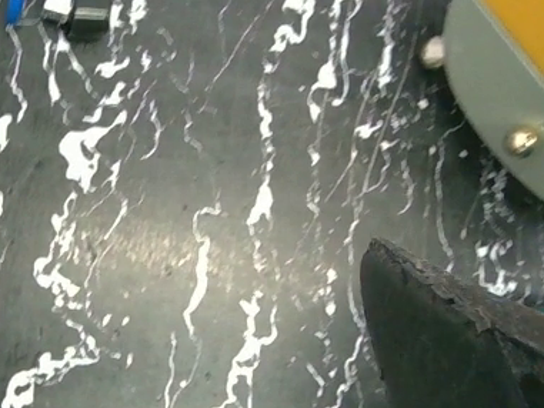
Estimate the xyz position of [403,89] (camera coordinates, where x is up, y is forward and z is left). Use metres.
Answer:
(0.087, 0.480, -0.097)

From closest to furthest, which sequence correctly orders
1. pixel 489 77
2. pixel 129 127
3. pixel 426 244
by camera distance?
pixel 129 127 → pixel 489 77 → pixel 426 244

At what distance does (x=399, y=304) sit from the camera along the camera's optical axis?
130 millimetres

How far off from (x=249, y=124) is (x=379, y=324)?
0.985 feet

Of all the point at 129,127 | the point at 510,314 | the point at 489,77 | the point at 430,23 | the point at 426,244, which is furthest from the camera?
the point at 430,23

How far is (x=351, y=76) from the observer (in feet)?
1.53

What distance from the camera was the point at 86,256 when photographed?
14.76 inches

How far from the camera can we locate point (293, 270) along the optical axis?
425mm

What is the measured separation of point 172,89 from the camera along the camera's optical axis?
41.2 centimetres

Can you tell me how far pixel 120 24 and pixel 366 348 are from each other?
277 millimetres

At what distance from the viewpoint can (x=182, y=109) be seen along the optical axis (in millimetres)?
413

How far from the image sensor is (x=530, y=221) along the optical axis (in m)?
0.50

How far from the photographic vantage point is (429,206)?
472mm

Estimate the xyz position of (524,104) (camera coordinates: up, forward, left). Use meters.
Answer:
(0.065, 0.422, -0.162)

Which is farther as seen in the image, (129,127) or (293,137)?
(293,137)

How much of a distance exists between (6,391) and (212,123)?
0.699 feet

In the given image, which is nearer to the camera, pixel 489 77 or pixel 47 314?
pixel 47 314

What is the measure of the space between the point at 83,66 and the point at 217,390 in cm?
22.7

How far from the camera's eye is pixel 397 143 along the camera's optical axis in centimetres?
47.1

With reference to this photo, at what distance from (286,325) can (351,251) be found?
0.232 ft

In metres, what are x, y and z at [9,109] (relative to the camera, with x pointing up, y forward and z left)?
(0.060, 0.370, 0.166)

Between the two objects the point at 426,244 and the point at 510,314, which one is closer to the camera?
the point at 510,314

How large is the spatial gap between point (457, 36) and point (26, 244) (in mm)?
310
